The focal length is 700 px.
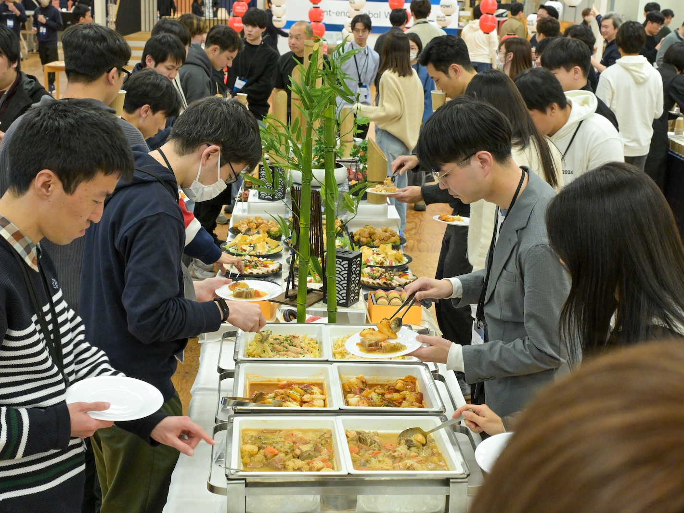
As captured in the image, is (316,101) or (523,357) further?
(316,101)

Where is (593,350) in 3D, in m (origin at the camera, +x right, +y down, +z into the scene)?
(0.49, 0.19, 1.38)

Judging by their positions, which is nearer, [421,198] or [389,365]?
[389,365]

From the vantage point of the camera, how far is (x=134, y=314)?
1.73 metres

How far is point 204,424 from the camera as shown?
6.71 ft

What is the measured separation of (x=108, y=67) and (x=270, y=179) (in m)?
0.88

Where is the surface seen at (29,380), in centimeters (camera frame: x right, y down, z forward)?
(-61, 24, 135)

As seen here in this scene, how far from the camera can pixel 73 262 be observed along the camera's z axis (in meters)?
2.56

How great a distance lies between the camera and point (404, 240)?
3.81 meters

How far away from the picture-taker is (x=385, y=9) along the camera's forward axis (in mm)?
11761

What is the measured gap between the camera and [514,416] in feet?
5.64

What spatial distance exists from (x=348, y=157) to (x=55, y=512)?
12.4ft

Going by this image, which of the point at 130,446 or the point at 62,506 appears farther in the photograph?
the point at 130,446

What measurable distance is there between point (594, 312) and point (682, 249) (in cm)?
22

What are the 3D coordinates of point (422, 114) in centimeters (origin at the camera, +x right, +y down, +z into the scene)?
(66, -117, 578)

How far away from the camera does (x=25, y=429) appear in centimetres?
130

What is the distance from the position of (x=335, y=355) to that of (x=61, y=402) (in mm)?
956

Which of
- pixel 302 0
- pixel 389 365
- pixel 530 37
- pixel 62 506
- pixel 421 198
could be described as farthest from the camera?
pixel 530 37

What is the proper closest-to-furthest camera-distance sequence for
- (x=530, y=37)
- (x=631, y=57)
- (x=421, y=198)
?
1. (x=421, y=198)
2. (x=631, y=57)
3. (x=530, y=37)

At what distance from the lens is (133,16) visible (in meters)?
13.4

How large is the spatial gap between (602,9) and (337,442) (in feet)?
41.2

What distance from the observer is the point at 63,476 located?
1.45 m

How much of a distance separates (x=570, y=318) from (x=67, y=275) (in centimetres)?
186
